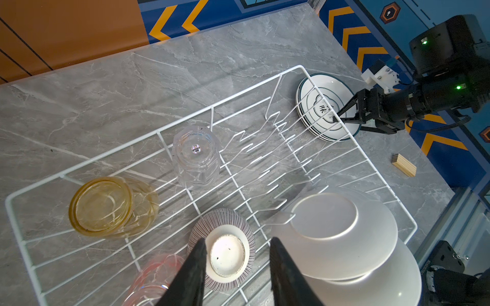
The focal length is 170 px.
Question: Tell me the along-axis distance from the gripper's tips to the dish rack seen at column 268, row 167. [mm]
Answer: 259 mm

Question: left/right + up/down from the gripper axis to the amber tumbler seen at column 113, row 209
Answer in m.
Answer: 0.142 m left, then 0.058 m down

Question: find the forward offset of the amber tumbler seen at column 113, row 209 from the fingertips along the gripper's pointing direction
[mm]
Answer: 88 mm

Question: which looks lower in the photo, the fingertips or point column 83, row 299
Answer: point column 83, row 299

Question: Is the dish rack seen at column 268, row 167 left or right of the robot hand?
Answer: right

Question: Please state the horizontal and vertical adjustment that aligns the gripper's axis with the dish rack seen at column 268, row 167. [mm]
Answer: 68 mm right, then 113 mm down

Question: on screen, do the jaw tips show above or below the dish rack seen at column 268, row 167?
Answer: below

